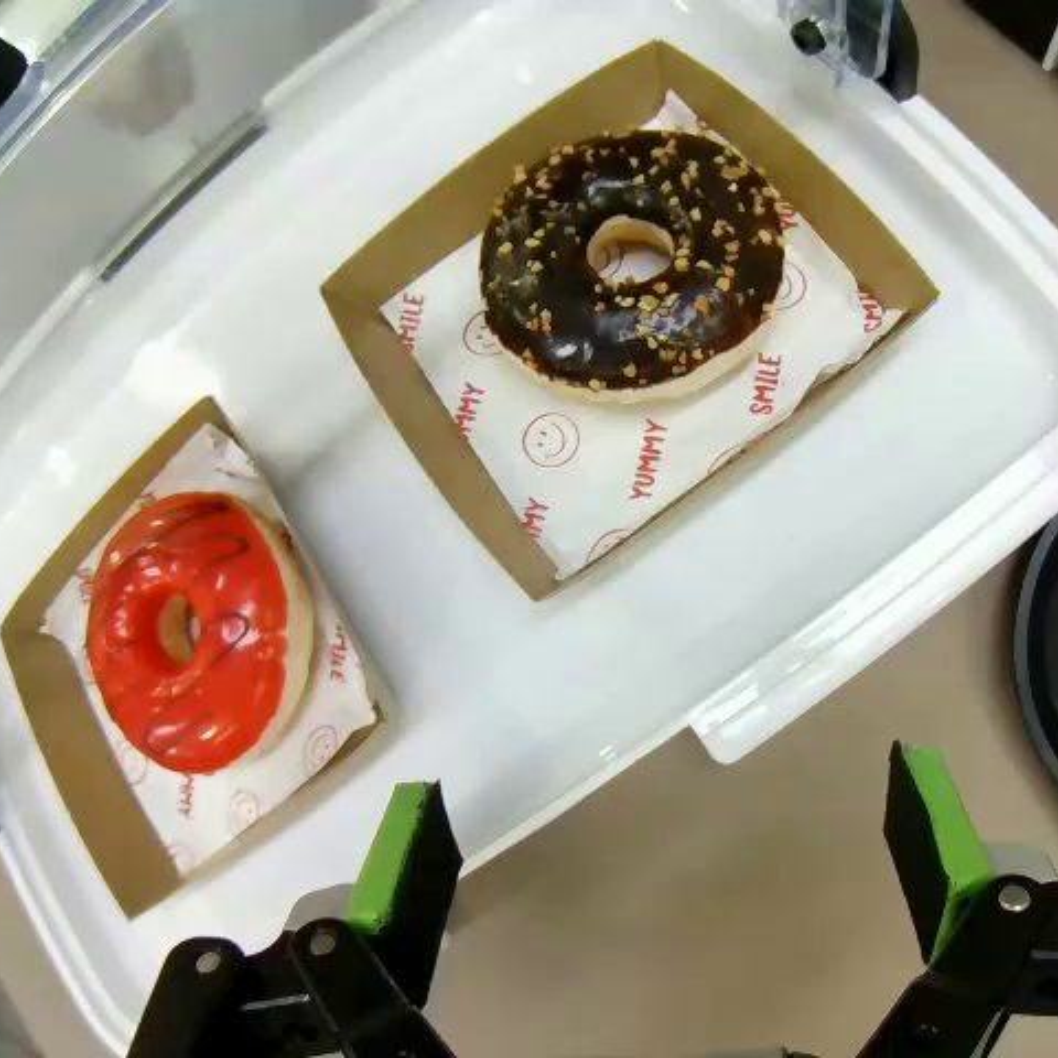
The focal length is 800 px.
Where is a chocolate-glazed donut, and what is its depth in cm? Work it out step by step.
Position in the image: (616, 340)
Endpoints: (484, 285), (783, 246)
Span in pixels = √((783 - 484)² + (285 - 246)²) = 302 px
Physical span ≈ 8.9 cm
Depth = focal length · physical span / span in pixels = 800 · 8.9 / 302 = 23.6 cm
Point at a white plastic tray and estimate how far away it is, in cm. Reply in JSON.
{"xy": [768, 589], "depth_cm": 23.0}
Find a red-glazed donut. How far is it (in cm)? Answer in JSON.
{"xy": [199, 704], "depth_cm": 22.7}
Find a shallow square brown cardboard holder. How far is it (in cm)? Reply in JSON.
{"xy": [627, 89], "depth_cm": 24.0}
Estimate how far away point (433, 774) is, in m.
0.243
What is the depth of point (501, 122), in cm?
27.4
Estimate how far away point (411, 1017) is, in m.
0.079
